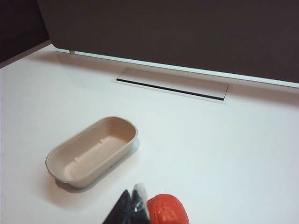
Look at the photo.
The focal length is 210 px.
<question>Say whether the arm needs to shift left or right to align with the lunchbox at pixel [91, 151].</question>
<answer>left</answer>
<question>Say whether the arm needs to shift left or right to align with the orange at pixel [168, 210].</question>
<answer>right</answer>
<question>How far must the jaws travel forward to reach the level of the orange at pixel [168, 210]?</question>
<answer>11.8 centimetres</answer>
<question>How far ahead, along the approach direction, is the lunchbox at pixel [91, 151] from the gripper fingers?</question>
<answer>30.3 centimetres</answer>
